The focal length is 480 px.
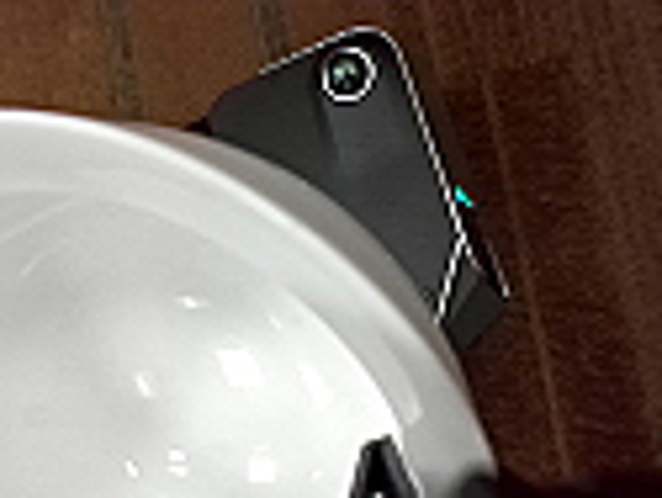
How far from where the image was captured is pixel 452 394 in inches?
4.13

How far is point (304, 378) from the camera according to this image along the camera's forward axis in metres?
0.148

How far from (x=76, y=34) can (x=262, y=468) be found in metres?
1.068

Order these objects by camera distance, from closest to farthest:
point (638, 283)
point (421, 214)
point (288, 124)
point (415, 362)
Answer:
point (415, 362), point (421, 214), point (288, 124), point (638, 283)

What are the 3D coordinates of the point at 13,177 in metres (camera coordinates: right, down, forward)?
(-0.079, -0.018, 0.121)

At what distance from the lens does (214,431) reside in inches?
6.13

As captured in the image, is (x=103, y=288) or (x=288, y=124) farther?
(x=288, y=124)

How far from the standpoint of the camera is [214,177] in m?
0.098

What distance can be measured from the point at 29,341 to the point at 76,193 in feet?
0.196

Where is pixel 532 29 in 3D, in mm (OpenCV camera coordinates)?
(280, -306, 658)

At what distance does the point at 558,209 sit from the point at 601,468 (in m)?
0.379

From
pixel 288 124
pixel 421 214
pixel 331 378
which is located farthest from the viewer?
pixel 288 124

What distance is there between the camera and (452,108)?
695 millimetres

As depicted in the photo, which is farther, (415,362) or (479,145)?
(479,145)

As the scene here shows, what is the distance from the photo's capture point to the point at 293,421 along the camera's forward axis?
0.492ft

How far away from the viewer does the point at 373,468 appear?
10.7 centimetres

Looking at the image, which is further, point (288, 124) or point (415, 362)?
point (288, 124)

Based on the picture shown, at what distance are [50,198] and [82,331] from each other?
48 millimetres

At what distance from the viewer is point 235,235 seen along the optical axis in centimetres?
11.5

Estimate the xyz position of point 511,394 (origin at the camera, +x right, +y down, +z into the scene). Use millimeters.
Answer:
(255, 206, 670)

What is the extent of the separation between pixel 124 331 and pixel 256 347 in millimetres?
44

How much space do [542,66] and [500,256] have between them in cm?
27.1

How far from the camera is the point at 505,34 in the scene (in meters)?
0.670
